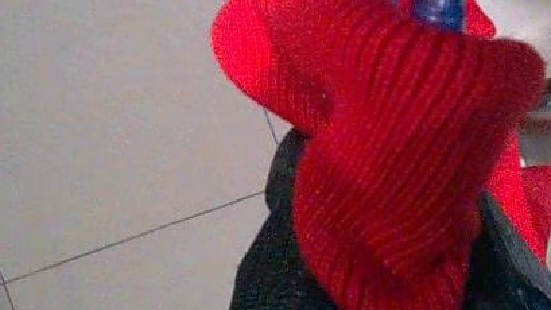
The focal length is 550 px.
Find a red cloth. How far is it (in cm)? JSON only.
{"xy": [407, 105], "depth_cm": 5.3}
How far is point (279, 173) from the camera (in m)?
0.088
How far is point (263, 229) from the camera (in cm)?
7.0
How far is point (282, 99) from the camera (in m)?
0.082
